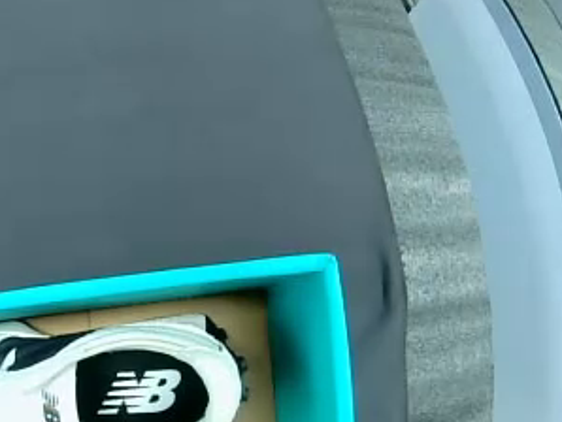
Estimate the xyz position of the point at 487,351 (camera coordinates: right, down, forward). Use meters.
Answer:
(0.239, 0.136, 0.386)

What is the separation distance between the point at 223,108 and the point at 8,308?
10.45 inches

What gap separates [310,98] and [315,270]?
0.792ft

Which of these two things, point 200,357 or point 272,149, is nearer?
point 200,357

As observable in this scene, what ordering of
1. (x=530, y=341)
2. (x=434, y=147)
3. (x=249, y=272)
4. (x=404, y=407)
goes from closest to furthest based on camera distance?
(x=249, y=272)
(x=404, y=407)
(x=434, y=147)
(x=530, y=341)

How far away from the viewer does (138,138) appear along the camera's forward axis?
1.112 feet

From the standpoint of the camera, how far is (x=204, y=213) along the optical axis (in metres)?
0.335

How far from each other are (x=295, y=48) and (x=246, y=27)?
56 mm

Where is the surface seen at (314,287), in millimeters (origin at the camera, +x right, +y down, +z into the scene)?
(19, 42, 219)

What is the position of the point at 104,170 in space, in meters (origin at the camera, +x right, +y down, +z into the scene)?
(-0.150, -0.040, 0.323)

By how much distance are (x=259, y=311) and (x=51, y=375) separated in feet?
0.582

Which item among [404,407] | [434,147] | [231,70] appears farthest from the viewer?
[434,147]

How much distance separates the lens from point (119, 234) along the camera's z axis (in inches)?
12.26

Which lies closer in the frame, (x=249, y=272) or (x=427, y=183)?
(x=249, y=272)

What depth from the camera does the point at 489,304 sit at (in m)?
0.401

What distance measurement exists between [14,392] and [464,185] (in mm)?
467

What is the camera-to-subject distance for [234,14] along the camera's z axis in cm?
40.7

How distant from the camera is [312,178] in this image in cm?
37.0

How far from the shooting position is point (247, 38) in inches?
15.75

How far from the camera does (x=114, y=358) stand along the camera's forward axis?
0.238m

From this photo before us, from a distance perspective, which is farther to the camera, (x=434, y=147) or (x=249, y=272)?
(x=434, y=147)

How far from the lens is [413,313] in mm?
366

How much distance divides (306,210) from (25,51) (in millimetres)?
331
